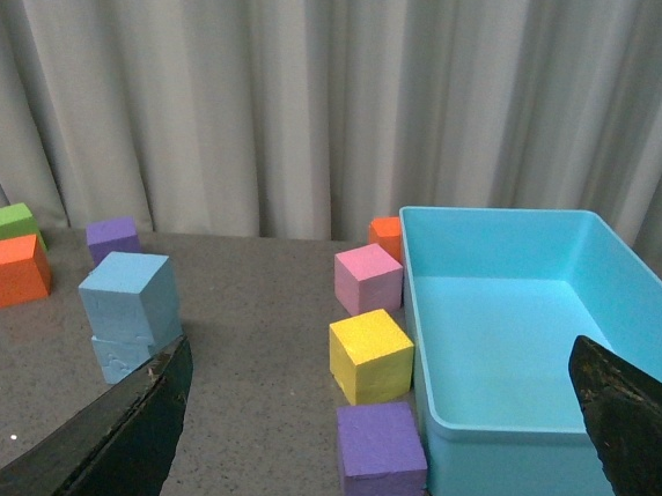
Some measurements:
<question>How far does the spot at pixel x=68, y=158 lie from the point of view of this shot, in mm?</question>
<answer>About 679 mm.</answer>
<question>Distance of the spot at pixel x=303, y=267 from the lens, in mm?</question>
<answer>About 652 mm.</answer>
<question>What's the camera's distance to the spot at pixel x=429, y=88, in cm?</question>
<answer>About 65.0 cm.</answer>
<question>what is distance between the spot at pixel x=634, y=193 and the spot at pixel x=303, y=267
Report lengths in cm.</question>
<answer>About 48.9 cm.</answer>
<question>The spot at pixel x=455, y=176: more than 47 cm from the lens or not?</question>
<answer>Yes.</answer>
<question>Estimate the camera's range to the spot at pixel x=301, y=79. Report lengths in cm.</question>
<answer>About 59.7 cm.</answer>
